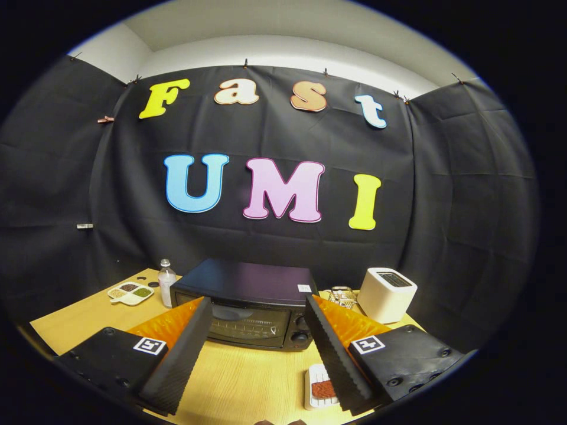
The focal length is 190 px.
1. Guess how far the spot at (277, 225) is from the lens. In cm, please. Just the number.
85
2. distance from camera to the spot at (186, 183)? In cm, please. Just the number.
80
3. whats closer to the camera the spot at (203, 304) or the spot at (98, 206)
spot at (203, 304)
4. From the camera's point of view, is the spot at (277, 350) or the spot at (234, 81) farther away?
spot at (234, 81)
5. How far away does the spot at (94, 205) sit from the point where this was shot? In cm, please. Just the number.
68
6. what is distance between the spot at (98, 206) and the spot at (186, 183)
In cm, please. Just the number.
59
